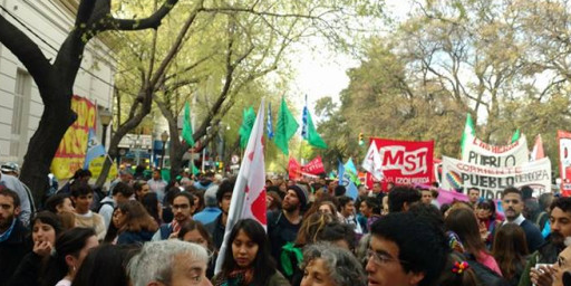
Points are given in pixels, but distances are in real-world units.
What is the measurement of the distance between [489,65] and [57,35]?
79.9 feet

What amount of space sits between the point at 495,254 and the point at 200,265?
390 centimetres

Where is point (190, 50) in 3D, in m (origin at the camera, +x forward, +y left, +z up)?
(25.46, 3.31, 3.20)

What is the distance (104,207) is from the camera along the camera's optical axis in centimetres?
929

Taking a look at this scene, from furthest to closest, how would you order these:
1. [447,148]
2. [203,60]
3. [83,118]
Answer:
[447,148], [203,60], [83,118]

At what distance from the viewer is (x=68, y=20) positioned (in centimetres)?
2288

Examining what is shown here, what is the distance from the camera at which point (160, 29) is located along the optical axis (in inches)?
965

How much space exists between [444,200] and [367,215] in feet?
13.9

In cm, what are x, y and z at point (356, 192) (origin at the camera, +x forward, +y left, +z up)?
(1702, -164, -115)

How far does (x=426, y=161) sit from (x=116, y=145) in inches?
322

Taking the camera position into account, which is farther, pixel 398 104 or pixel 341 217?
pixel 398 104

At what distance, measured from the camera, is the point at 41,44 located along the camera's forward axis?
66.4 ft

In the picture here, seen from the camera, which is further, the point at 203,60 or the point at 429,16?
the point at 203,60

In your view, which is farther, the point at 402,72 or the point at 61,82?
the point at 402,72

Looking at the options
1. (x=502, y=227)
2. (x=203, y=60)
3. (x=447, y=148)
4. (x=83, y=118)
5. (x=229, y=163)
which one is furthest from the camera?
(x=229, y=163)

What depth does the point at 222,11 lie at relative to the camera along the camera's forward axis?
16.8 m

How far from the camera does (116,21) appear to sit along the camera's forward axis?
10.3m

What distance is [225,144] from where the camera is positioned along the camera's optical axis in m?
60.0

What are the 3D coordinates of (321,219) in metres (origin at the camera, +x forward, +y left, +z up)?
(6.51, -0.32, -0.68)

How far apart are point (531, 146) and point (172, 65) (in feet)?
70.6

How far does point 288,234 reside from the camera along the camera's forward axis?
7.72 m

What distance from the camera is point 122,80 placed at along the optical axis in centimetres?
3317

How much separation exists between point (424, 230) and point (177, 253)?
106 cm
